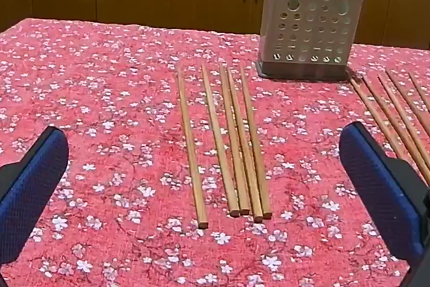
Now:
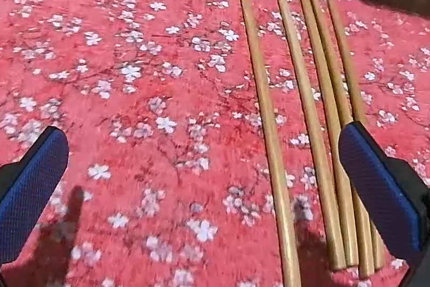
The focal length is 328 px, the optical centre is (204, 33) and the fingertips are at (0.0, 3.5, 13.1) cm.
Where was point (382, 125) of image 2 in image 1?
[274, 144]
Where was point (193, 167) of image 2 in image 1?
[142, 164]
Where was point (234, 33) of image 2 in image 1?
[172, 104]
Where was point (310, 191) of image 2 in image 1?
[215, 175]
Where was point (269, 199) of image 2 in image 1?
[188, 178]
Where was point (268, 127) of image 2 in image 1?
[189, 147]
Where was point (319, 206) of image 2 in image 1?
[221, 182]
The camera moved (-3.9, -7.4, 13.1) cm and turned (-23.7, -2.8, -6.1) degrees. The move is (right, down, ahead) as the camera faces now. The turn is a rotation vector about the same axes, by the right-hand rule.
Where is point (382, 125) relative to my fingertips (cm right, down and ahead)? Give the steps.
Same point in image 1: (274, 144)
Lens distortion: significant, but it mostly cancels in the depth
Corrected for the turn = (274, 144) rotated by (23.7, 2.8, 6.1) degrees = (282, 12)
Parallax in y = 12 - 125 = -113 px
Pixels from centre = 12 - 33 = -21 px
Depth = (focal length * move down - pixels from centre * move ahead) / parallax = (328 * (-7.4) - (-21) * 13.1) / (-113) = (-2427.2 - (-275.1)) / (-113) = -2152.1 / (-113) = 19.0 cm
Right of the camera ≈ 11.9 cm
Down from the camera ≈ 6.2 cm
From the fingertips = (right, down, depth) - fingertips = (11.9, 6.2, 19.0) - (0.0, 3.5, 13.1) = (11.9, 2.7, 5.9) cm
Between the fingers? no
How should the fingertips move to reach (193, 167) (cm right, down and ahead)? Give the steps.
Same point in image 1: (142, 164)
Lens distortion: significant, but it mostly cancels in the depth
Corrected for the turn = (142, 164) rotated by (23.7, 2.8, 6.1) degrees = (157, 16)
Parallax in y = 16 - 167 = -151 px
Pixels from centre = 16 - 33 = -17 px
Depth = (focal length * move down - pixels from centre * move ahead) / parallax = (328 * (-7.4) - (-17) * 13.1) / (-151) = (-2427.2 - (-222.7)) / (-151) = -2204.5 / (-151) = 14.6 cm
Right of the camera ≈ -0.5 cm
Down from the camera ≈ 6.4 cm
From the fingertips = (right, down, depth) - fingertips = (-0.5, 6.4, 14.6) - (0.0, 3.5, 13.1) = (-0.5, 2.9, 1.5) cm
Between the fingers? no
